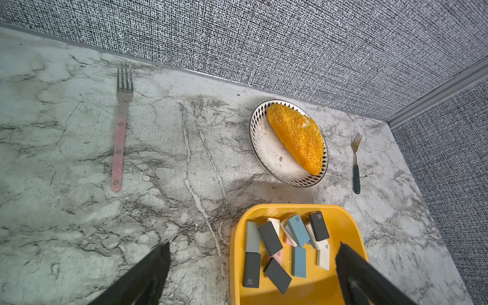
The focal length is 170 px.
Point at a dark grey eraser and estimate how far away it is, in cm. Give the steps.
Location: (275, 272)
Endpoints: (267, 263), (288, 287)
Size in the image = √((288 − 267)² + (287 − 263)²) = 32 px
Actual size ≈ 4.9 cm
Depth = focal length × actual size / size in the image = 170 × 4.9 / 32 = 26.0 cm
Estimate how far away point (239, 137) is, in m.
0.363
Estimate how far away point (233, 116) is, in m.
0.377
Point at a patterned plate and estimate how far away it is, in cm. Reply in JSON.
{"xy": [273, 155], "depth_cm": 37.0}
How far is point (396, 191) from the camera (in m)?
0.516
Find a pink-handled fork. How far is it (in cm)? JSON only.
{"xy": [124, 77], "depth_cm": 30.9}
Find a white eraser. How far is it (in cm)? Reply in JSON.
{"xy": [324, 252], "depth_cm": 32.5}
